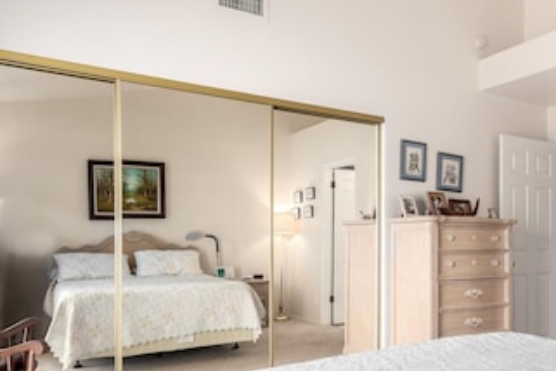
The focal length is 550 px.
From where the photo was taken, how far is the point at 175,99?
345cm

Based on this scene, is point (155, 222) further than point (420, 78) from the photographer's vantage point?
No

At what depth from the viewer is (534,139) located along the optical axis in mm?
4802

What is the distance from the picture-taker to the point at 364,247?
402 cm

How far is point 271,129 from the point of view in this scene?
12.1 ft

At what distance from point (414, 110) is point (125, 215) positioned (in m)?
2.29

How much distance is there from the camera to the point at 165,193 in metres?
3.35

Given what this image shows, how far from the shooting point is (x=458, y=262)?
149 inches

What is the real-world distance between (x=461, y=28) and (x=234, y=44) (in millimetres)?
2031

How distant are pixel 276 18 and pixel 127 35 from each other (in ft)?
3.17

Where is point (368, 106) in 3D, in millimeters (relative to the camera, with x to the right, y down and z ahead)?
(676, -574, 4095)

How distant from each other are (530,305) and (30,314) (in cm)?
383

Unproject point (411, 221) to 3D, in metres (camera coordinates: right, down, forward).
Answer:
(0.96, 0.25, 3.87)

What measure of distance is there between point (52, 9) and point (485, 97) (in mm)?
3246

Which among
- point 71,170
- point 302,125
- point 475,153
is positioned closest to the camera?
point 71,170

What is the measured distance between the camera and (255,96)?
12.0 ft

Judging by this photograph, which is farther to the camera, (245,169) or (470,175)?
(470,175)

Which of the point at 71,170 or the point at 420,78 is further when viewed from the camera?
the point at 420,78

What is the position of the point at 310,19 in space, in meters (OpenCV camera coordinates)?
(0.25, -1.12, 3.94)

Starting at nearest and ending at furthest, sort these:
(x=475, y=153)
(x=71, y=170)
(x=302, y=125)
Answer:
(x=71, y=170) < (x=302, y=125) < (x=475, y=153)

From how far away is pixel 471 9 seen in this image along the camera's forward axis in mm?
4608

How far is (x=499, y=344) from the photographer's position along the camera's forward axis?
1.94 meters

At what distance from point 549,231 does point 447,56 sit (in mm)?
1870
